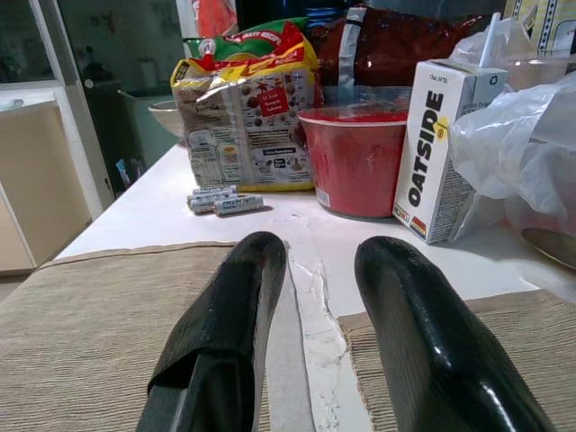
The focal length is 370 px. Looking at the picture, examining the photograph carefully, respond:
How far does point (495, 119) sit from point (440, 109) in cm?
5.9

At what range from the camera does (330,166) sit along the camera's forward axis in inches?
12.29

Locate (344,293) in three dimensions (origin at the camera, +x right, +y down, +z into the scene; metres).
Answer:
(0.034, 0.050, 0.226)

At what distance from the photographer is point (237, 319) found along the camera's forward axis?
0.206 feet

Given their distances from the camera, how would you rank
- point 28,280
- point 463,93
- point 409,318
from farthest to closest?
1. point 28,280
2. point 463,93
3. point 409,318

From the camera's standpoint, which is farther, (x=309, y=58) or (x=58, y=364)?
(x=309, y=58)

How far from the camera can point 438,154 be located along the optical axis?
0.798 feet

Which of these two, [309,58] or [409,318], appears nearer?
[409,318]

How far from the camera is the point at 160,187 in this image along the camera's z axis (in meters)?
0.448

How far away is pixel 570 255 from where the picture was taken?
0.234 m

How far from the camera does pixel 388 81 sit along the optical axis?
14.90 inches

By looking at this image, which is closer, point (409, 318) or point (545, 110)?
point (409, 318)

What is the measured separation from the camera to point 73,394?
0.166 meters

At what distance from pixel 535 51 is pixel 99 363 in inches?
13.56

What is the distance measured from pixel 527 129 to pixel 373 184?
5.67 inches

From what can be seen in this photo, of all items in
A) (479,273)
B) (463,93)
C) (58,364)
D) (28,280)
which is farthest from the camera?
(28,280)

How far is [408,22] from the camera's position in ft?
1.224

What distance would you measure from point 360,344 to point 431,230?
121mm

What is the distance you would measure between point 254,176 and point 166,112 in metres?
0.286

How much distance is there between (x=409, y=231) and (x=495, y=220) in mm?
63

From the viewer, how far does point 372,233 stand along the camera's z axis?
30.0cm

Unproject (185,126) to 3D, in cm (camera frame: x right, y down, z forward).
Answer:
(-11.3, -9.4, 39.0)

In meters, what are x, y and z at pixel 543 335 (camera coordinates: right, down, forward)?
(0.128, 0.061, 0.180)
